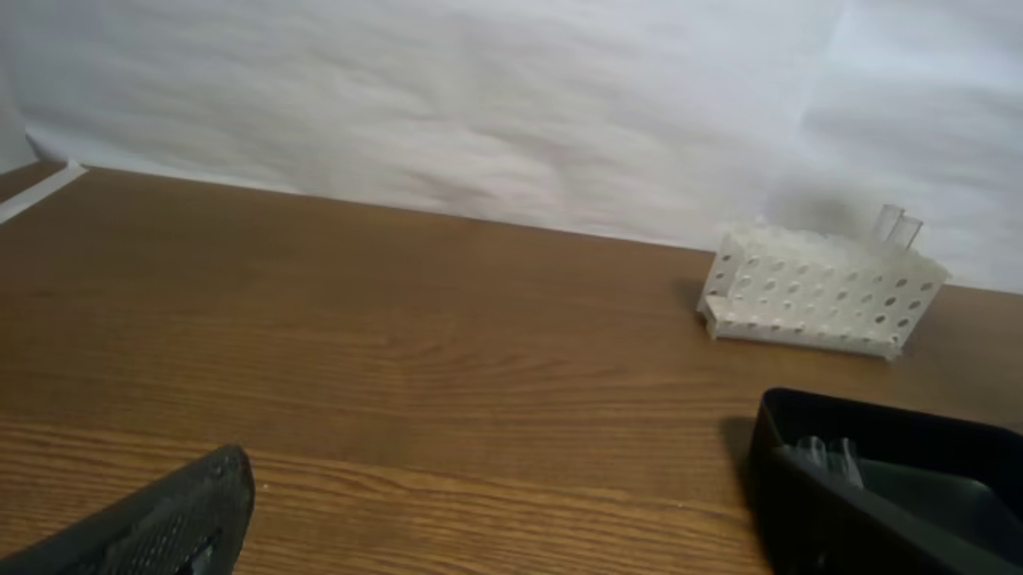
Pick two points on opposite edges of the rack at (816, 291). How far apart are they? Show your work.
Actual size ~ 19.3 cm
Opposite edges: (713, 260), (939, 289)
Size in pixels = sqrt((939 - 713)**2 + (289 - 260)**2) = 228 px
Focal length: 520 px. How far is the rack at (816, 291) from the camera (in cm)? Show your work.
Depth = focal length * actual size / size in pixels = 520 * 19.3 / 228 = 44.0 cm
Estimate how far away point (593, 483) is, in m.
0.317
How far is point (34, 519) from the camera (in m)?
0.254
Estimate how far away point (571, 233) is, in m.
0.633
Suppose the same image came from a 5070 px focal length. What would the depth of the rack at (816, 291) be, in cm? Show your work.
Depth = focal length * actual size / size in pixels = 5070 * 19.3 / 228 = 429.2 cm
